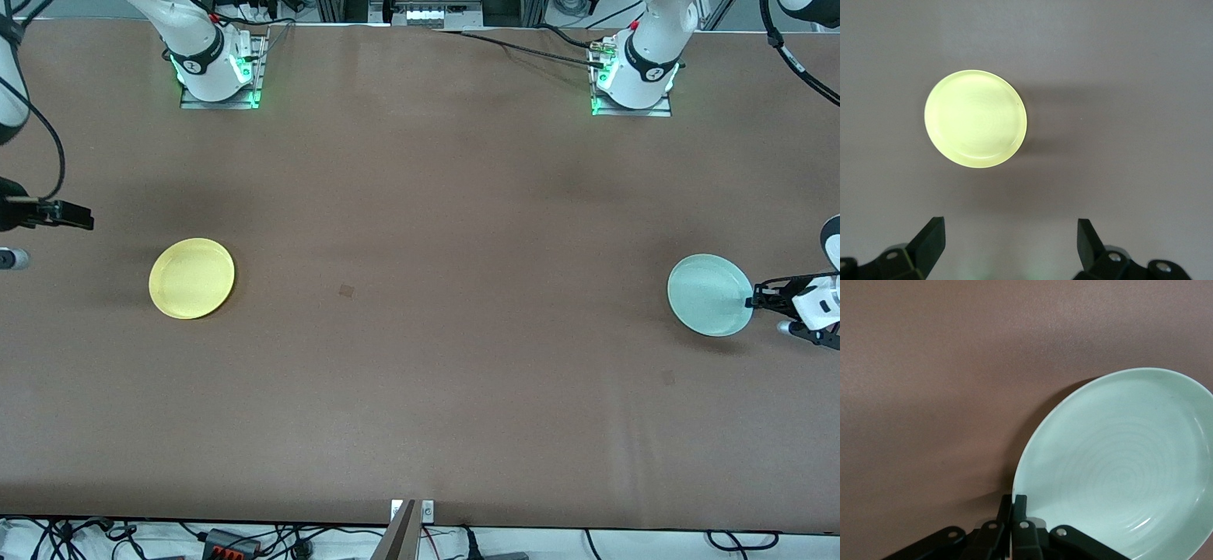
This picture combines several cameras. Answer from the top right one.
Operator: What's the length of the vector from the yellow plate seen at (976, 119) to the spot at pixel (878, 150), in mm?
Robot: 210 mm
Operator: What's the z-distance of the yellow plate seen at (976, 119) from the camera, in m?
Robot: Approximately 0.425 m.
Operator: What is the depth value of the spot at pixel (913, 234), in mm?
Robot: Around 520 mm.
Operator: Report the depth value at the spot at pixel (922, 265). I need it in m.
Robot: Depth: 0.118 m.
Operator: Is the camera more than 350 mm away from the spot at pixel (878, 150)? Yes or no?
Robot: yes
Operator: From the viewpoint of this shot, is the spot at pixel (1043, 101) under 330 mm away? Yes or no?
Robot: no
